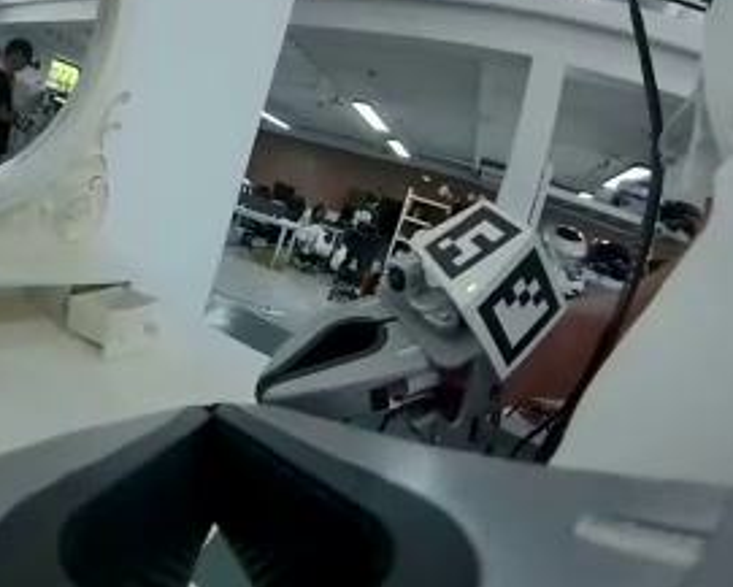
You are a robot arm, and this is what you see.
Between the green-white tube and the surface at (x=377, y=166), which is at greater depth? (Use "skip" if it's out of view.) skip
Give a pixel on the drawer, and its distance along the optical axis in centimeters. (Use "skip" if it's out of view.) (x=109, y=317), 56 centimetres
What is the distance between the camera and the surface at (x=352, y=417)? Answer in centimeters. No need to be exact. The depth is 27 centimetres.
